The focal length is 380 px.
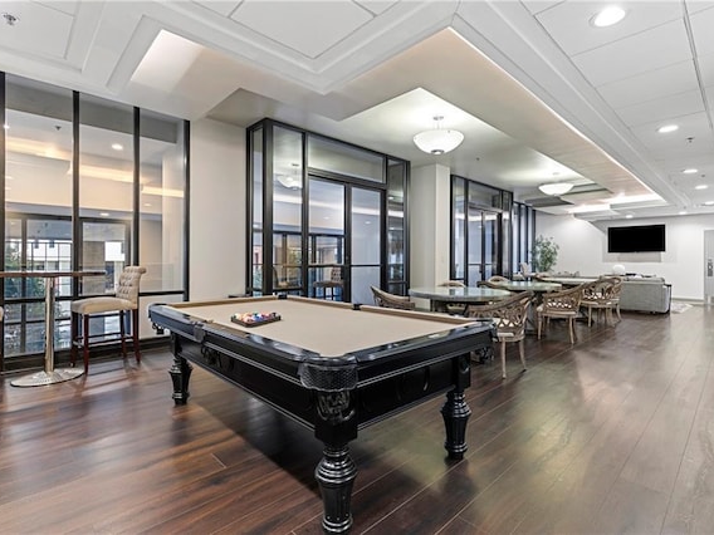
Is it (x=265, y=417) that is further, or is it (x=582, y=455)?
(x=265, y=417)

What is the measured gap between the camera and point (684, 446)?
236 centimetres

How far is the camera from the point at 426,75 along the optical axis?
3.34m

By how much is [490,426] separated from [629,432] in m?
0.92

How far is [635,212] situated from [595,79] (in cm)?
1057

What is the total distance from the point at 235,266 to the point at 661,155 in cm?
654

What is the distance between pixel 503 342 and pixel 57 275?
4309mm

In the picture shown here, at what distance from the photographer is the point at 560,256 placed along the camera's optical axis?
1414 cm

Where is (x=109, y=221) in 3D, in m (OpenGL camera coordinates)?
(-2.98, 0.56, -4.62)

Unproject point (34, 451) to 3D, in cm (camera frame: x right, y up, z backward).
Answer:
(-195, -112, -233)

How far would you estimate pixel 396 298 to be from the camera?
3.94m

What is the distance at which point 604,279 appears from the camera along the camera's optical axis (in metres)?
7.09

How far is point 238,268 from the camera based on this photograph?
17.8 ft

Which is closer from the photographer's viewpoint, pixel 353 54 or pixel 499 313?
pixel 353 54

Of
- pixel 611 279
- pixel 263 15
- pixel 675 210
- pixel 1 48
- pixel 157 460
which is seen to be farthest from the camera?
pixel 675 210

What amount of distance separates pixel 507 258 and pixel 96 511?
33.6 feet

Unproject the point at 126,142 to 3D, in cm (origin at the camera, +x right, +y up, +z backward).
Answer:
(-283, 154, -470)

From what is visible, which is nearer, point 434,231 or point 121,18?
point 121,18

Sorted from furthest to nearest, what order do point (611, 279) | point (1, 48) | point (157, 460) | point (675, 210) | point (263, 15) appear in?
1. point (675, 210)
2. point (611, 279)
3. point (1, 48)
4. point (263, 15)
5. point (157, 460)

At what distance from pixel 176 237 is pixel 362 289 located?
3.04m

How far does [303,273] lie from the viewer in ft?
18.0

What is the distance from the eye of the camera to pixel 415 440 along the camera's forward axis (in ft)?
8.09

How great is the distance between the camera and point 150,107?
4468 mm
